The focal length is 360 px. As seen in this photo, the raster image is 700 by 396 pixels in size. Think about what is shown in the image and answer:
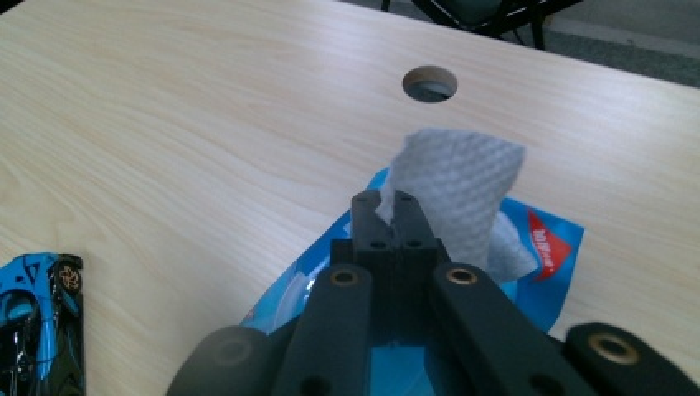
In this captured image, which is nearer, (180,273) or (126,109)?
(180,273)

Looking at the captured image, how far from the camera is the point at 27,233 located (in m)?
0.28

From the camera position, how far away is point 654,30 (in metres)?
1.30

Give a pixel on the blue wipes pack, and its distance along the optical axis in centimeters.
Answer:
(542, 248), 18.6 centimeters

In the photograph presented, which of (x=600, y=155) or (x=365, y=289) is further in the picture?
(x=600, y=155)

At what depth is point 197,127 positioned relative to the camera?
32.2cm

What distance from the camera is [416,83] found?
0.34 metres

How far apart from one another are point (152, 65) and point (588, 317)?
441mm

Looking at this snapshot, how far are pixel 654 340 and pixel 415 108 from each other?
0.22 metres

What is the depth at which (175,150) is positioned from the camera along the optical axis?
0.31 meters

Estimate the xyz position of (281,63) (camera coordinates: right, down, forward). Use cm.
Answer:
(-6.8, -13.3, 35.7)

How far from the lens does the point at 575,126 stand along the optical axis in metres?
0.28

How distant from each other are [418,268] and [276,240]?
0.19 m

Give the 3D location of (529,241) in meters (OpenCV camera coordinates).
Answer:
(0.094, 0.023, 0.187)

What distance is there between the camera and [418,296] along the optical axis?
0.08 metres

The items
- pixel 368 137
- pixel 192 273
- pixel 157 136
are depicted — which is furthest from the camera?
pixel 157 136

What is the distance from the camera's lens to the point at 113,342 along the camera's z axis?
0.23 m

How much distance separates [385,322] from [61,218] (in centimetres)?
31.0
